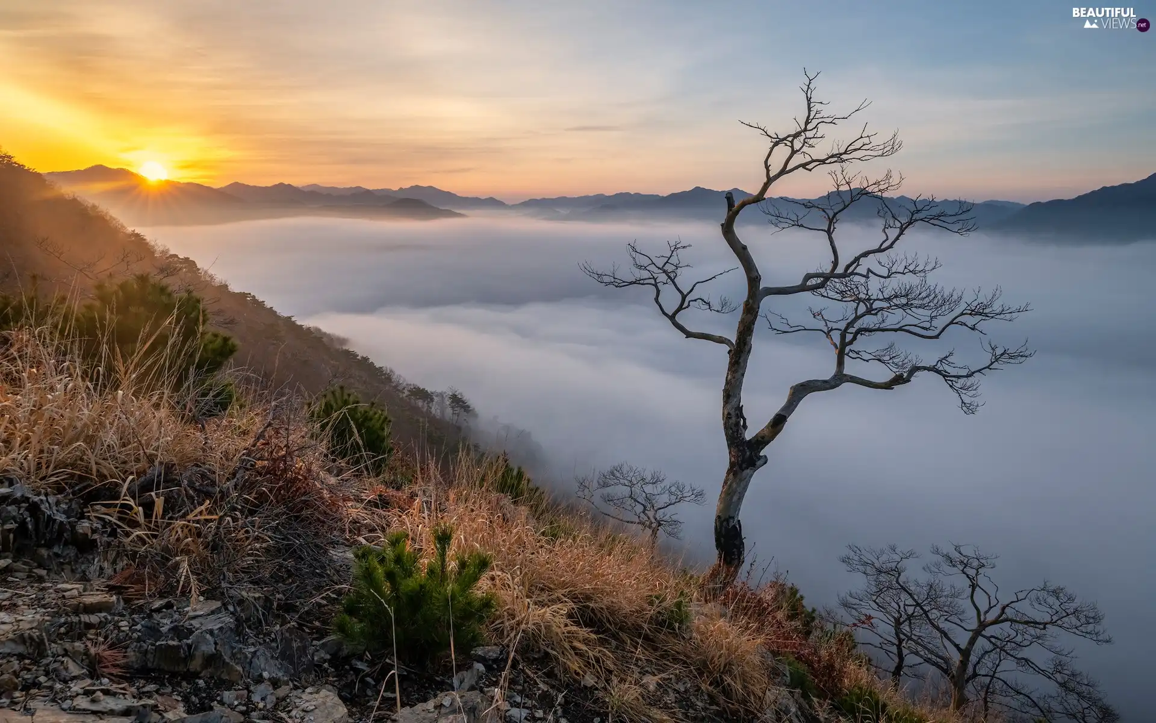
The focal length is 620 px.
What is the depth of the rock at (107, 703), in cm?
201.2
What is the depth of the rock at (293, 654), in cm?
263.3
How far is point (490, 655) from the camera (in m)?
3.047
